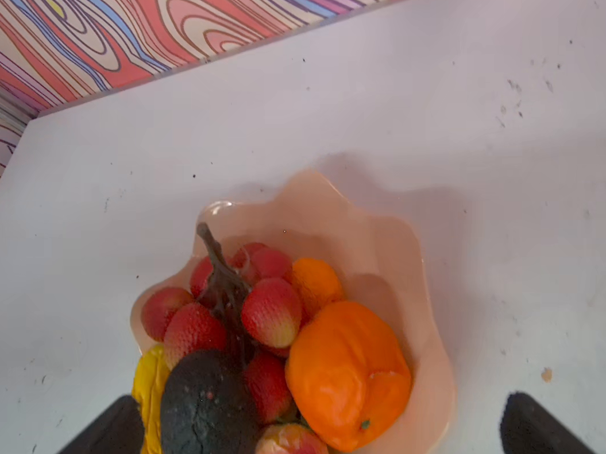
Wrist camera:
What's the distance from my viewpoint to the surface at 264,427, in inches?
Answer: about 10.0 inches
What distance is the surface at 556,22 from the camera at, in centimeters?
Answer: about 33.8 centimeters
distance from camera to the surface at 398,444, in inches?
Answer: about 9.1 inches
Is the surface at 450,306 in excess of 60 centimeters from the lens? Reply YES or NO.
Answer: NO
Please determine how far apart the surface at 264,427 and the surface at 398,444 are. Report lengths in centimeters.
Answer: about 8.3 centimeters
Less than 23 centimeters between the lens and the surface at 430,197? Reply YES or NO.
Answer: NO
